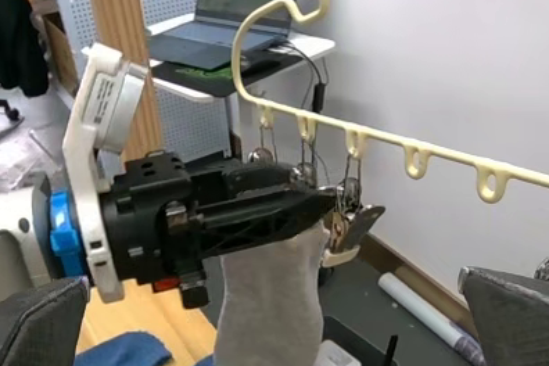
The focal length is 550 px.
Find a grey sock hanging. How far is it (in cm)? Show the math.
Location: (266, 319)
Endpoints: (220, 307), (321, 313)
Apparent span = sqrt((321 - 220)**2 + (313 - 307)**2) = 101 px
Real span ~ 7.1 cm
Distance = focal length * real span / apparent span = 550 * 7.1 / 101 = 38.7 cm
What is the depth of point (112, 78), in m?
0.23
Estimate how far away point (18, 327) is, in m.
0.08
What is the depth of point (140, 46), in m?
0.53
